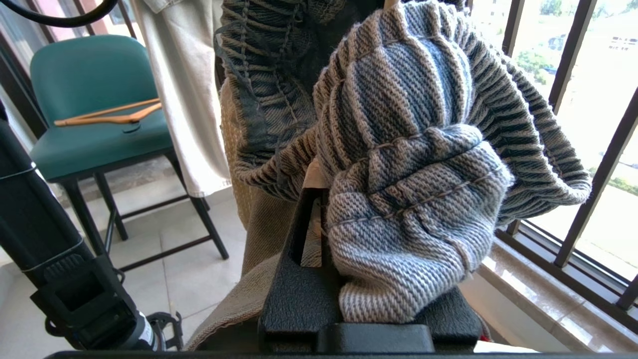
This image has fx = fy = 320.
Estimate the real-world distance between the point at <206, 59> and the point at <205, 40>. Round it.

5 centimetres.

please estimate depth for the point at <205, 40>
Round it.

81 centimetres.

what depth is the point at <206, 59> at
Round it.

82 centimetres.

